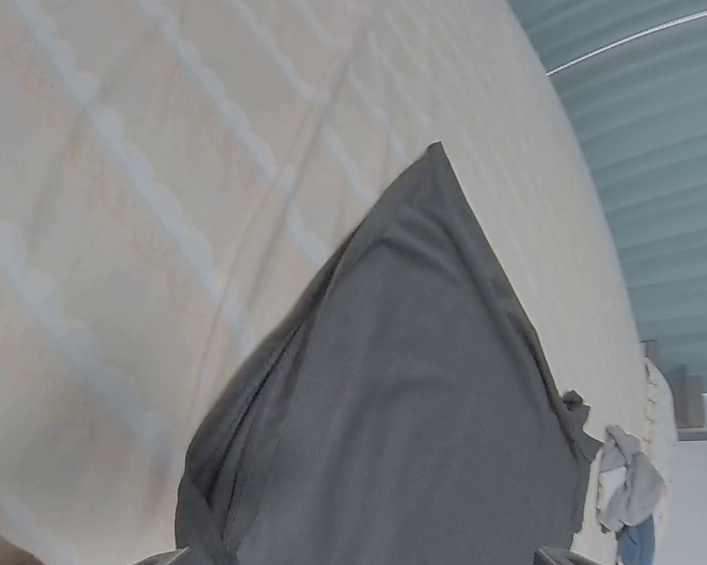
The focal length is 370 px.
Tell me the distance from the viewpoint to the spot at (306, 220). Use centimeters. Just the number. 25.0
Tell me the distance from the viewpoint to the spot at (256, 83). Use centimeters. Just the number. 25.3
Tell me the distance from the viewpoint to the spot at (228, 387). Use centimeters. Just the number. 18.1
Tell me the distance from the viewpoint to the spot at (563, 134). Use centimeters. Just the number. 91.4
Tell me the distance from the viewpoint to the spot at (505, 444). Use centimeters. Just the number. 34.7
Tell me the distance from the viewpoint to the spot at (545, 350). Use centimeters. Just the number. 48.1
